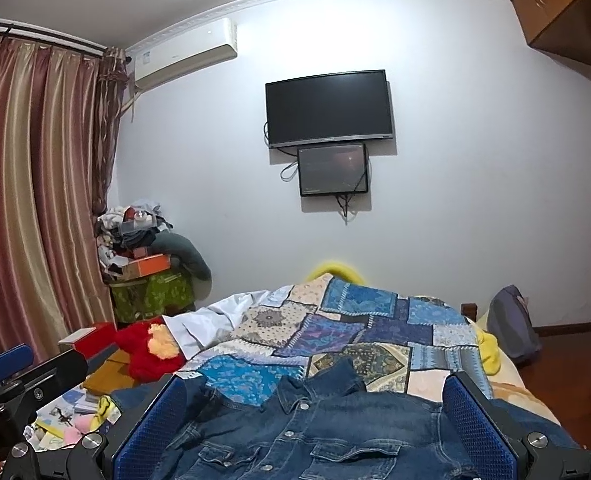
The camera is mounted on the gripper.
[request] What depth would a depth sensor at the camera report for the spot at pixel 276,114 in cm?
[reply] 179 centimetres
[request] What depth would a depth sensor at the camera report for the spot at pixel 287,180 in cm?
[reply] 189 centimetres
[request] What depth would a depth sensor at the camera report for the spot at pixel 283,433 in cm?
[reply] 46 centimetres
